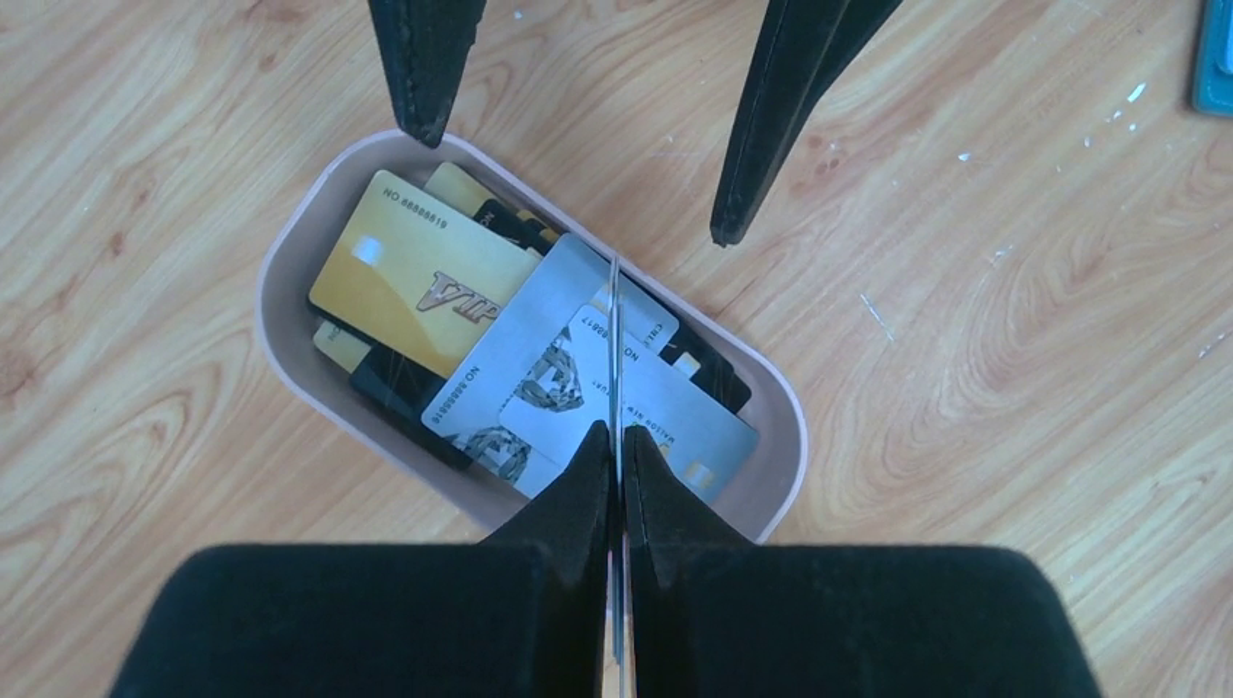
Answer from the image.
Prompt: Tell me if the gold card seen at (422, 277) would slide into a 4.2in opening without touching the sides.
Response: Yes.

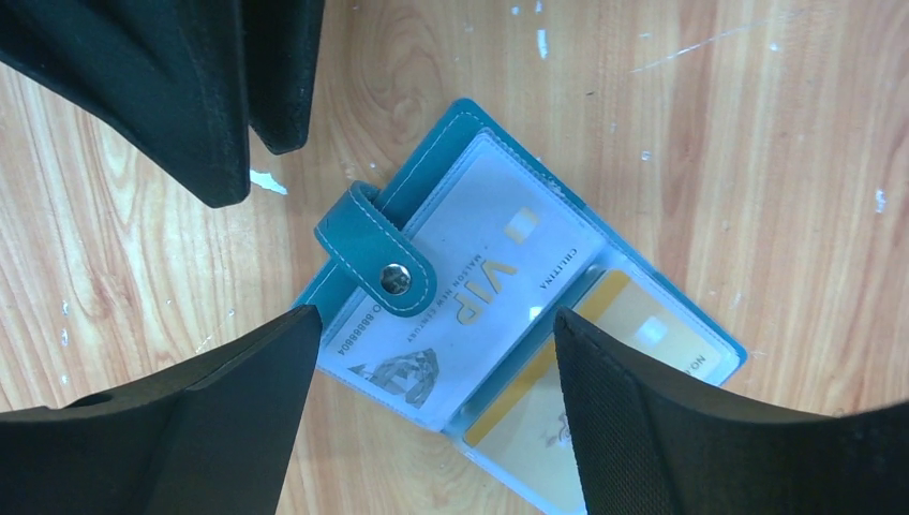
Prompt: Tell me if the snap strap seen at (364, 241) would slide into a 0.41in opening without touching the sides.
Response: No.

